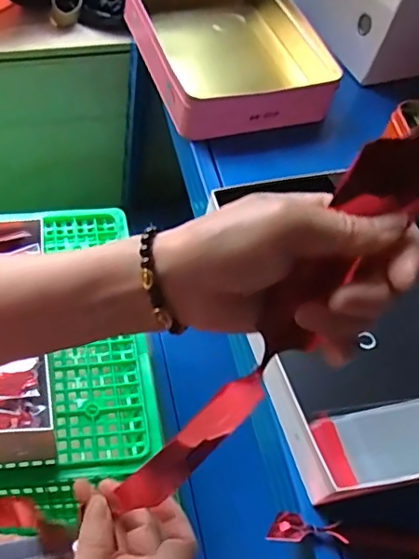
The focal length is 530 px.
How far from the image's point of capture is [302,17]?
2.965 ft

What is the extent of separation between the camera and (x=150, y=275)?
0.26 m

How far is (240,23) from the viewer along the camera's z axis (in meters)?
0.85

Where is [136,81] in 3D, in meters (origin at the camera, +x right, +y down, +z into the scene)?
(-0.161, -0.390, 1.079)

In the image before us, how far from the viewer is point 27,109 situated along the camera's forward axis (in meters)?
1.14

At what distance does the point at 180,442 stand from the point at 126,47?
927mm

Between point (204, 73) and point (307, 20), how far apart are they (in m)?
0.17

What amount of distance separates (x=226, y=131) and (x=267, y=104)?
5.4 centimetres

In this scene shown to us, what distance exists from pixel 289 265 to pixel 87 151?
114.1cm

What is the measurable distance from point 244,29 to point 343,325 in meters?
0.75

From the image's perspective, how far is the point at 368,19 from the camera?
0.75 metres

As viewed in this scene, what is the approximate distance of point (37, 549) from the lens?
1.650 ft

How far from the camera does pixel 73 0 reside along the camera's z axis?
1.03m

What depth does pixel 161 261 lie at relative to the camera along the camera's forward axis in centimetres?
26.4

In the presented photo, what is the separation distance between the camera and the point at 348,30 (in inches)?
31.30

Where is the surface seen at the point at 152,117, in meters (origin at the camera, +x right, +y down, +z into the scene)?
(-0.136, -0.334, 1.138)

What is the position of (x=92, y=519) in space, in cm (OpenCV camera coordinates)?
(-7.4, 15.0, 30.9)
